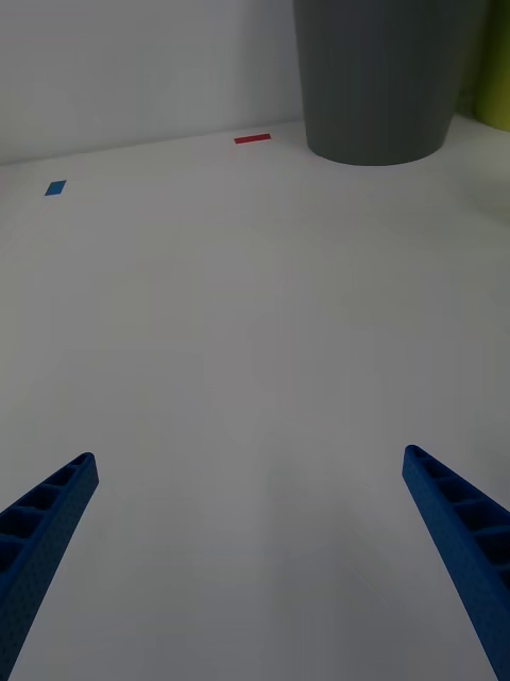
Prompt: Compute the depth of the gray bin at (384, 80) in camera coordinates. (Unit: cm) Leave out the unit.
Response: 38.0

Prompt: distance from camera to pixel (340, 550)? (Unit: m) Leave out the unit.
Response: 0.177

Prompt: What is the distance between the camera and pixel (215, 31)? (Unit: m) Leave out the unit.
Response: 0.479

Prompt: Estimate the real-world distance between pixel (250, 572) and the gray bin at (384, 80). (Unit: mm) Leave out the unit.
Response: 413

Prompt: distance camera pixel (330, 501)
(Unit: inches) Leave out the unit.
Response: 7.6

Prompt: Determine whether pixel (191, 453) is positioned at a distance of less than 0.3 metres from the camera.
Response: Yes.

